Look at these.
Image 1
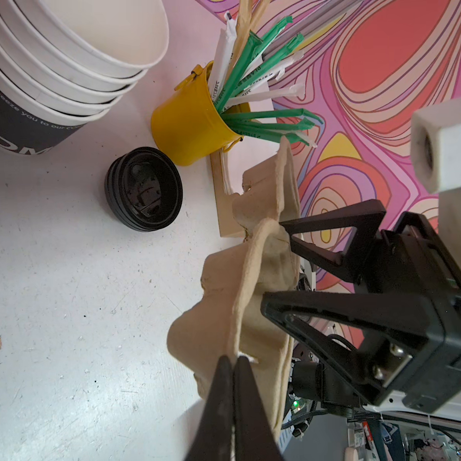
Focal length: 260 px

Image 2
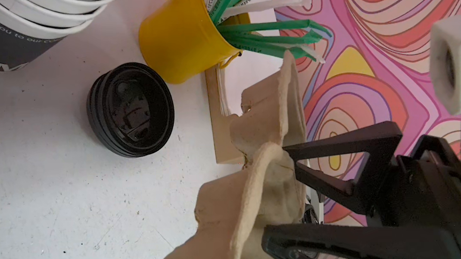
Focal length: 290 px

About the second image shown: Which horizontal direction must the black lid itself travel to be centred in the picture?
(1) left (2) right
2
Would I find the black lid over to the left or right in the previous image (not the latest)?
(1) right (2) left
2
